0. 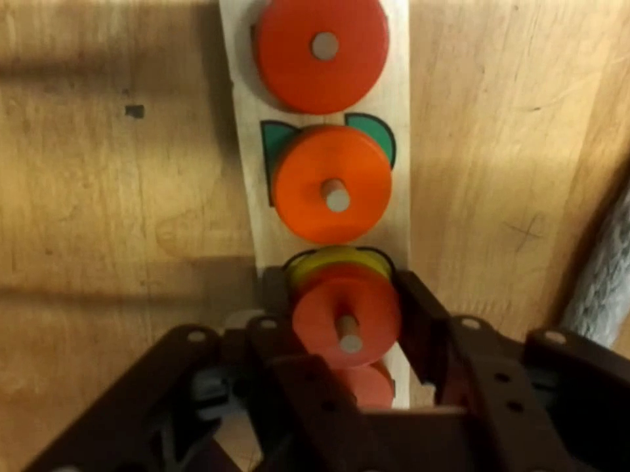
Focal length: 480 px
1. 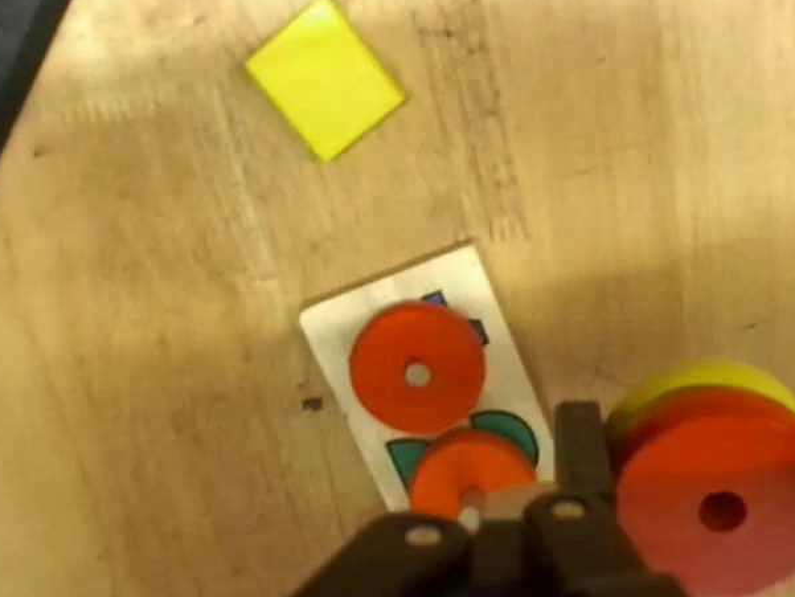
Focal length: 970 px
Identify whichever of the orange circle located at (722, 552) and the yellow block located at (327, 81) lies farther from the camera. the yellow block
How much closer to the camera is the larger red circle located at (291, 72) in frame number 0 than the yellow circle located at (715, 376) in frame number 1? 3 cm
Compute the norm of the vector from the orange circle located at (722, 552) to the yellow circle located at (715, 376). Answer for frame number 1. ~3 cm
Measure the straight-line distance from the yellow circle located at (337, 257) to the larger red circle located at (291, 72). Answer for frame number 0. ~6 cm
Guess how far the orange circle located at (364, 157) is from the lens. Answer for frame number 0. ~14 cm
